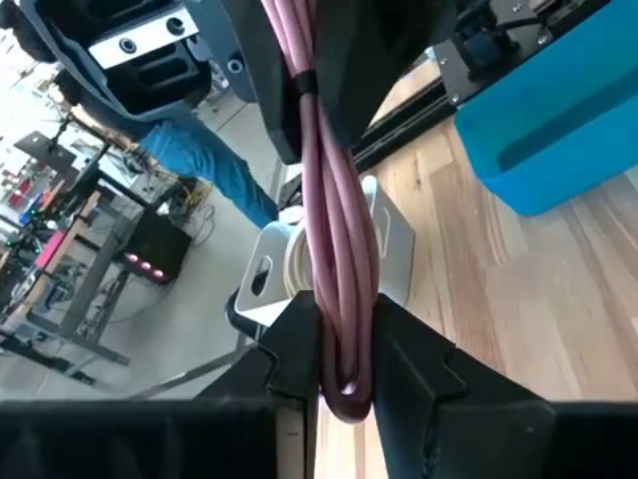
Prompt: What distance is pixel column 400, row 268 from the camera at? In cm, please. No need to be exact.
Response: 45

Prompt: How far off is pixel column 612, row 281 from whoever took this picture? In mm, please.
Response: 316

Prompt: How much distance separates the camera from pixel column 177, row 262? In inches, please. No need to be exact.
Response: 149

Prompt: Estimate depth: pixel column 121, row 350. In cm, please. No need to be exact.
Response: 357

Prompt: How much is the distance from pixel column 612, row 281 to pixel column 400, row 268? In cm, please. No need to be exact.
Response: 18

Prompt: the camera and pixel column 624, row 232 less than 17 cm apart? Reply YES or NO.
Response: NO

